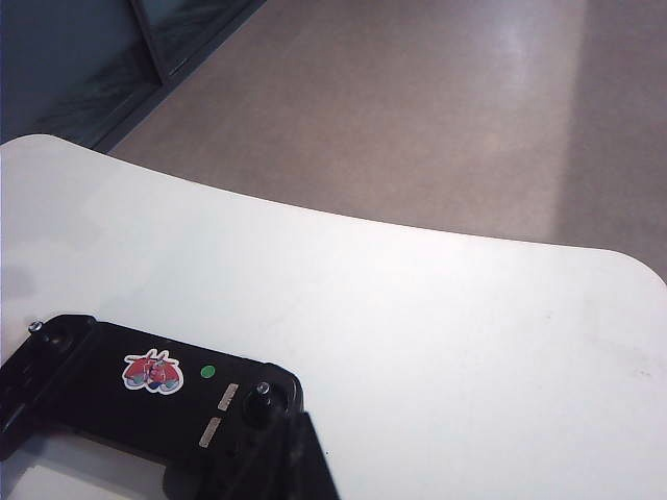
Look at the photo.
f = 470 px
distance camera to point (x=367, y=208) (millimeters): 1378
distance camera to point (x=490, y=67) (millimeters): 1760
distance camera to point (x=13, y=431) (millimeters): 310
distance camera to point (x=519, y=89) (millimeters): 1667
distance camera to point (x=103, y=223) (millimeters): 465
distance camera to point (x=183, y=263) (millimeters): 430
